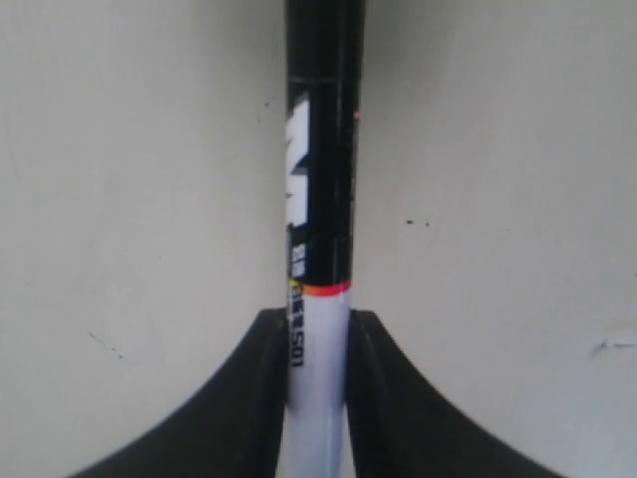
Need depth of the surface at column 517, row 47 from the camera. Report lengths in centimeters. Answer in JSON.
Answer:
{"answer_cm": 13.0}
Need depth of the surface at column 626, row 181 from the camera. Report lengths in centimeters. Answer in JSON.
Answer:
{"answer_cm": 15.0}
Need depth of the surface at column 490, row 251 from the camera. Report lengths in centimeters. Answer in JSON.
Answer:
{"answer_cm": 16.7}
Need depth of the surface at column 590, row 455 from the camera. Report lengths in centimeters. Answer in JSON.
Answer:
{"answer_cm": 22.5}
